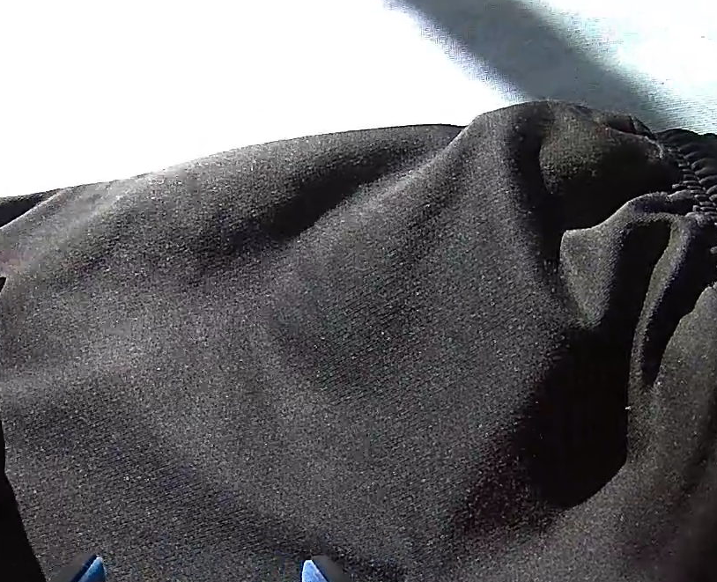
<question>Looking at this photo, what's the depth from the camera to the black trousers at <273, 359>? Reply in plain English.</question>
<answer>Roughly 20 cm from the viewpoint.</answer>
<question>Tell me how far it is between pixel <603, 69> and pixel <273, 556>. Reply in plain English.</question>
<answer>Around 26 cm, point to point.</answer>
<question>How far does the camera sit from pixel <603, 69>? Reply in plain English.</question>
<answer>Around 29 cm.</answer>
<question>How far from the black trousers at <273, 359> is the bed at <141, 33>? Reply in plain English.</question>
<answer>Straight line: 23 cm.</answer>
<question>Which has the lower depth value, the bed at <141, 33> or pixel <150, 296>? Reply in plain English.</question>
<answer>I'd say pixel <150, 296>.</answer>
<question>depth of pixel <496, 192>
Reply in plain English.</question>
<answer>Depth: 19 cm.</answer>
